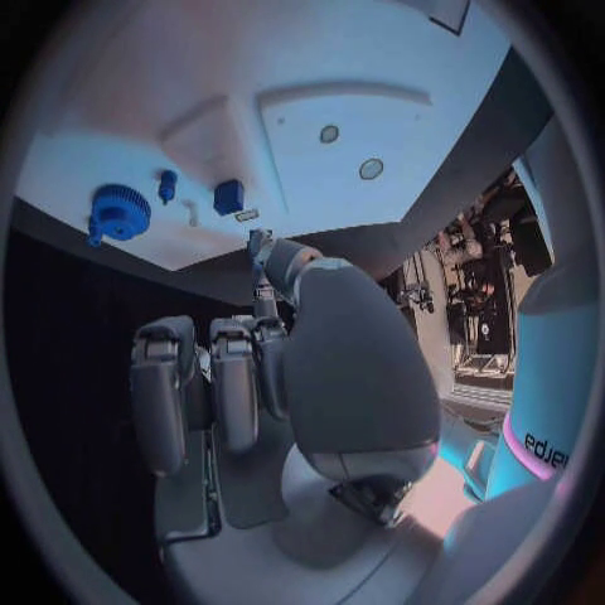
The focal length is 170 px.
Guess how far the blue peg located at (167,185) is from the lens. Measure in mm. 93 mm
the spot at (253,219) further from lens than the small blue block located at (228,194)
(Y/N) Y
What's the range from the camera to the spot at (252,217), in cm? 16.8 cm
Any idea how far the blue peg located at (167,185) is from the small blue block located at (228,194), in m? 0.051 m
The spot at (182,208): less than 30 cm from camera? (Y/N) Y
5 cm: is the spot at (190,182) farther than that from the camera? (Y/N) Y
